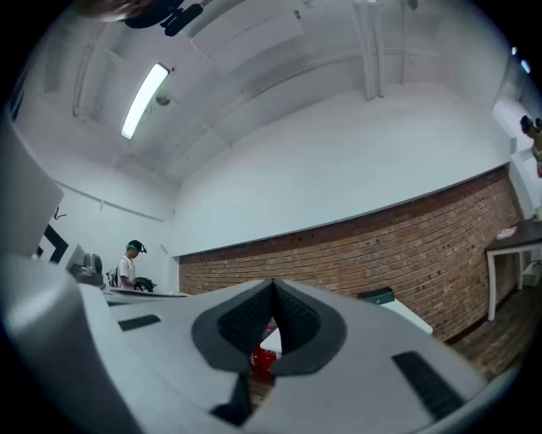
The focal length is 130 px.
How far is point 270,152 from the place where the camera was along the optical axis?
1523mm

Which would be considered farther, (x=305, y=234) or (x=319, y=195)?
(x=305, y=234)

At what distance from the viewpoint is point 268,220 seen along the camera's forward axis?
124.7cm

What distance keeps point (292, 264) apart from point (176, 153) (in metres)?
2.859

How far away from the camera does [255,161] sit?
1607mm

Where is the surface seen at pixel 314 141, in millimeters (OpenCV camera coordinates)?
(453, -834, 1260)

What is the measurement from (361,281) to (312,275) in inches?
16.37

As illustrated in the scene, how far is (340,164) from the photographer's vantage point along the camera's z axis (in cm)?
105.2

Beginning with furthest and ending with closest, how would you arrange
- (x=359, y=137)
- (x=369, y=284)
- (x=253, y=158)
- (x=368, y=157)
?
(x=253, y=158)
(x=359, y=137)
(x=368, y=157)
(x=369, y=284)

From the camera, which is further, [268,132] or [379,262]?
[268,132]

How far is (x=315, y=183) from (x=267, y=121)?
1434mm

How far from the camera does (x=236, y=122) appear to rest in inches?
67.66

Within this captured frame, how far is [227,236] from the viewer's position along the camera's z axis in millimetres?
1460

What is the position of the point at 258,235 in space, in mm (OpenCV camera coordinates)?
(-147, 184, 1258)

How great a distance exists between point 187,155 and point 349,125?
9.038ft

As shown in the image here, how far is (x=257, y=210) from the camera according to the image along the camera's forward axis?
53.26 inches

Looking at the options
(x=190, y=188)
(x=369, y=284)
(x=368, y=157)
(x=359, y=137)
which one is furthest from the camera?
(x=190, y=188)

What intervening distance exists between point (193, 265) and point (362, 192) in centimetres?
252.9

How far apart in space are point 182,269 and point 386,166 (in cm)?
331.3

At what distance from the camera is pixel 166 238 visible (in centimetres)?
219.3

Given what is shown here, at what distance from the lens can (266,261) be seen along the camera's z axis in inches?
51.20

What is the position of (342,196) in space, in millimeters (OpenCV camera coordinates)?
(569, -169, 977)

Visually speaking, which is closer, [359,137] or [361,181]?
[361,181]
